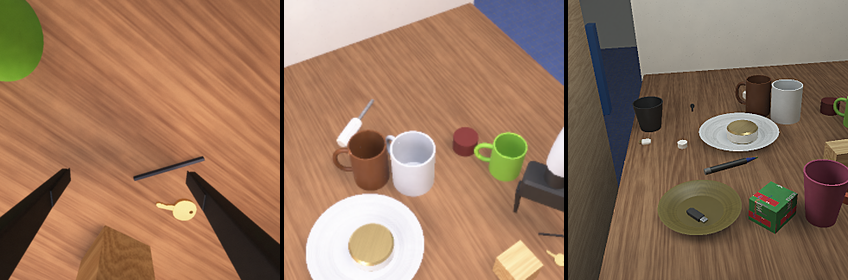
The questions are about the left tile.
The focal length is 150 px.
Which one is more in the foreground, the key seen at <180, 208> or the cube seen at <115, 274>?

The cube

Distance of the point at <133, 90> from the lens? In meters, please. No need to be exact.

0.12 m

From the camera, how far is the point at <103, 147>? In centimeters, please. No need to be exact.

14 cm

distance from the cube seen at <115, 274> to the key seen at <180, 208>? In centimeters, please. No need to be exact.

8 cm

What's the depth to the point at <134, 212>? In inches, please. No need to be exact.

6 in

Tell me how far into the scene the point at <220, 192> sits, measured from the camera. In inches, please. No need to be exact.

6 in

